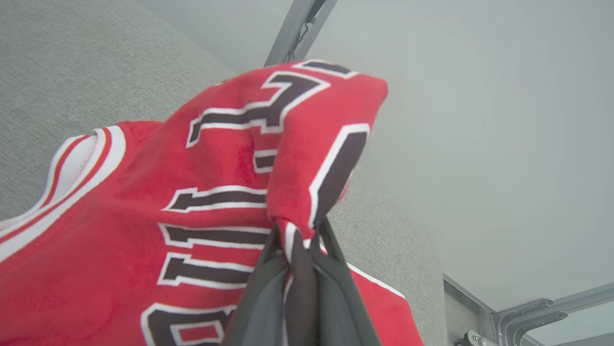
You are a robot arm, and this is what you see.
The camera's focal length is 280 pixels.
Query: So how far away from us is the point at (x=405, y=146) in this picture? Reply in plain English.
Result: The photo places the point at (x=405, y=146) at a depth of 67.1 cm.
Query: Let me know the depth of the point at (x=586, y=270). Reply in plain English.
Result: The camera depth at the point at (x=586, y=270) is 70.0 cm.
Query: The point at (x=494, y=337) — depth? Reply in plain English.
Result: From the lens, the point at (x=494, y=337) is about 87.9 cm away.
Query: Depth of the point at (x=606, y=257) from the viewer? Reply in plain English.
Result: Looking through the camera, the point at (x=606, y=257) is about 66.0 cm away.
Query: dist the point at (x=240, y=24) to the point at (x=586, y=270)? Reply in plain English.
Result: Taking depth into account, the point at (x=240, y=24) and the point at (x=586, y=270) are 104.3 cm apart.
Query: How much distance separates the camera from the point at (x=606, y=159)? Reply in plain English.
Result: From where the picture was taken, the point at (x=606, y=159) is about 55.4 cm away.
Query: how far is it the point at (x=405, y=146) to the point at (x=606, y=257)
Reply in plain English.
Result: Between the point at (x=405, y=146) and the point at (x=606, y=257), the distance is 56.9 cm.
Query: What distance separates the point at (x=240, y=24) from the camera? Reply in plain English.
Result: The distance between the lens and the point at (x=240, y=24) is 62.5 cm.
